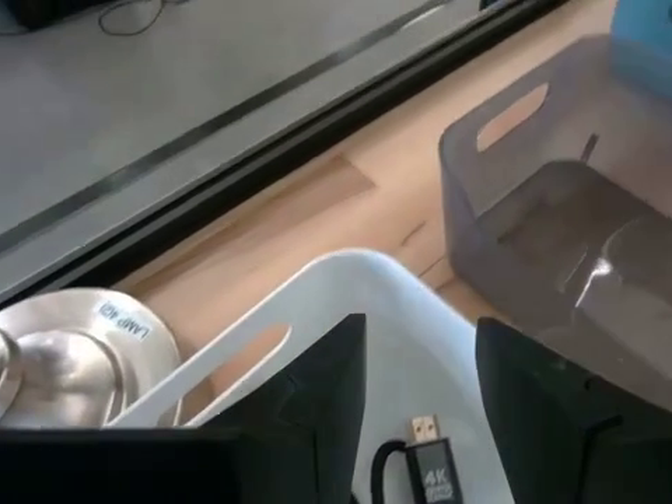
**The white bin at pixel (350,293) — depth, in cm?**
approximately 18.3cm

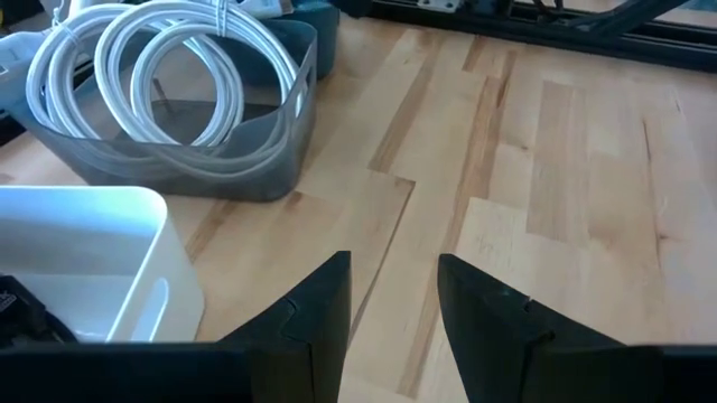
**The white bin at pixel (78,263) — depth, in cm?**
approximately 22.7cm

